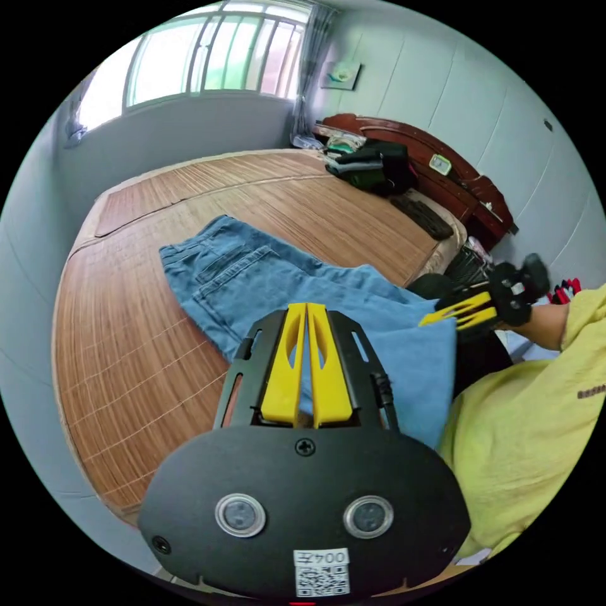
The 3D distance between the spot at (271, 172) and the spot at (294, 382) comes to 97.2 cm.
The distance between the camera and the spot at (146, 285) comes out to 27.9 cm.
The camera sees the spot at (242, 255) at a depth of 34.9 cm.
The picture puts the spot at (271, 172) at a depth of 72.3 cm.
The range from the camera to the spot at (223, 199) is 50.0 cm.
